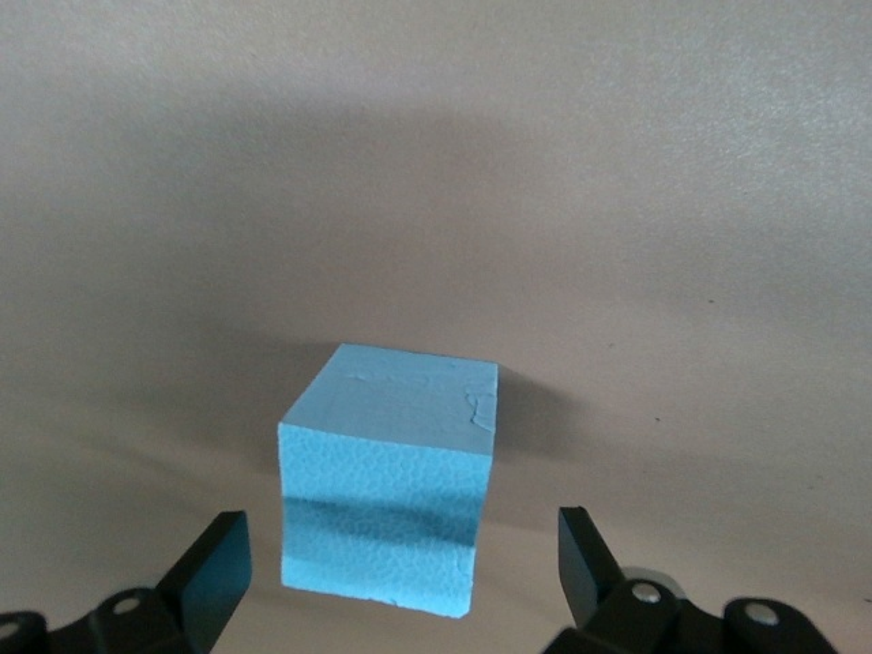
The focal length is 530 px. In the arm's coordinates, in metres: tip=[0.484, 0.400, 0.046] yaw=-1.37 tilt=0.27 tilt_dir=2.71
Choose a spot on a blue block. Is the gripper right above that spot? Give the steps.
Blue block: pixel (387, 497)
Going straight down, the gripper lands at: (404, 521)
Gap right in the picture ~ -0.001 m
Gap up in the picture ~ 0.019 m
Picture right, in the arm's axes = (cos(yaw), sin(yaw)) = (cos(-1.37), sin(-1.37)) = (0.199, -0.980)
Picture up, in the arm's axes = (-sin(yaw), cos(yaw)) = (0.980, 0.199)
Move = gap right * picture right + gap up * picture up = -0.001 * (0.199, -0.980) + 0.019 * (0.980, 0.199) = (0.018, 0.005) m
New position = tip + move = (0.484, 0.400) + (0.018, 0.005) = (0.502, 0.405) m
Length of the move = sqrt(0.018**2 + 0.005**2) = 0.019 m
Lined up (within 0.02 m)? 0.019 < 0.02, so yes
